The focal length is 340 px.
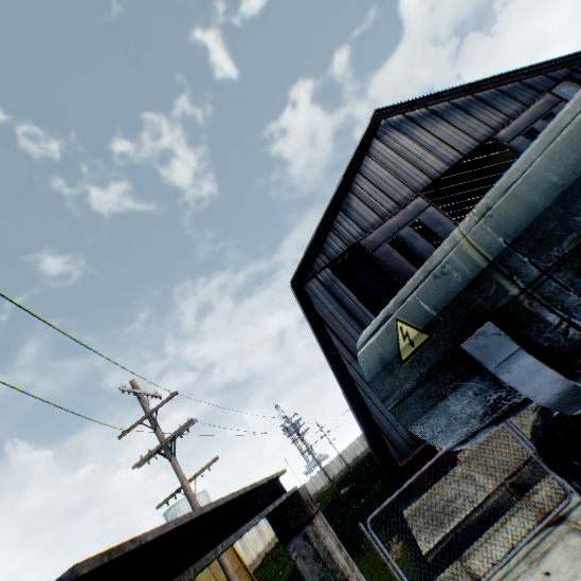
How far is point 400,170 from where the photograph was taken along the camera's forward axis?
794 inches

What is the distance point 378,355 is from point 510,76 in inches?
1072

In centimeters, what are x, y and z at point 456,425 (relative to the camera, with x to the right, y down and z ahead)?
(76, 62, 151)

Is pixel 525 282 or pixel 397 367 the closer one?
pixel 525 282

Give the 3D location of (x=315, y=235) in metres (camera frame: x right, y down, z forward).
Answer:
(1.50, -3.11, 19.38)

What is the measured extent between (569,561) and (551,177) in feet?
23.9

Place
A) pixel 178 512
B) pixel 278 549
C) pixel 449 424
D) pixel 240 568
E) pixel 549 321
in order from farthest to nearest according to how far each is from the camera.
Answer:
pixel 178 512 > pixel 278 549 > pixel 240 568 > pixel 449 424 > pixel 549 321

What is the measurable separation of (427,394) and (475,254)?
65cm

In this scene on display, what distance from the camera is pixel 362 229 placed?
19167 millimetres

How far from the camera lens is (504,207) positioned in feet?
4.32

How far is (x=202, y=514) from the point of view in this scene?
1485mm

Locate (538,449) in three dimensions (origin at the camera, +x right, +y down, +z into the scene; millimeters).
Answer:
(1856, 1190, 2468)

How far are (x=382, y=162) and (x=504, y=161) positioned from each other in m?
14.9

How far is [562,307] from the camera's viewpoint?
3.85 feet

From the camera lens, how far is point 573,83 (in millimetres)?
19983

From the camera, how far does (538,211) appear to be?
120 centimetres

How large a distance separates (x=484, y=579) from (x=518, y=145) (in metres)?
20.9

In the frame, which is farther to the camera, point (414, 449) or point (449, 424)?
point (414, 449)

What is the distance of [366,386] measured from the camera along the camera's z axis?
1587cm

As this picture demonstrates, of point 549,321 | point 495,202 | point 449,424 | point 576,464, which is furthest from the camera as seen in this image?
point 576,464

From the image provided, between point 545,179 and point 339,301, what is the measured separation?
54.8 feet

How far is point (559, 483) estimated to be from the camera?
6.51m

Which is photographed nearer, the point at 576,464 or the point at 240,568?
the point at 576,464
